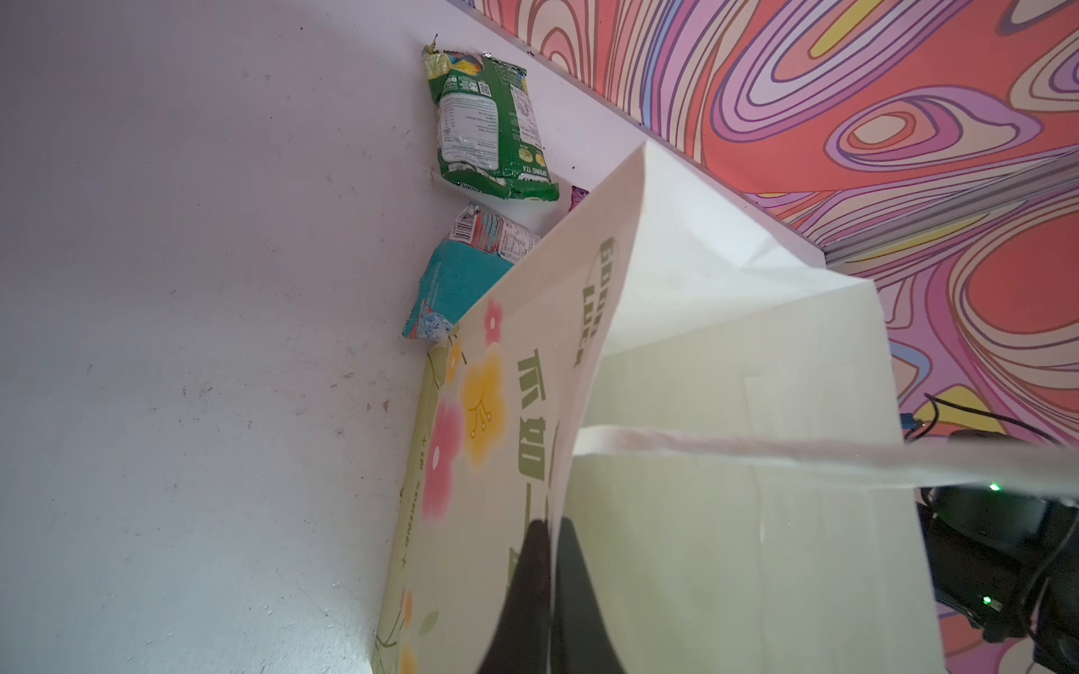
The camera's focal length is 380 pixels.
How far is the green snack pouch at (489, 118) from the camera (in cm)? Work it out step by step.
Physical span: about 13.4 cm
Edge pixels: (480, 55), (502, 197)
Apparent span = sqrt((502 - 480)^2 + (197 - 55)^2) = 144 px
Distance = focal length * physical span / apparent span = 380 * 13.4 / 144 = 35.4 cm
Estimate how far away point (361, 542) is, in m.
0.26
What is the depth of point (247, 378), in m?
0.25
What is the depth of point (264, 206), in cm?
27.7
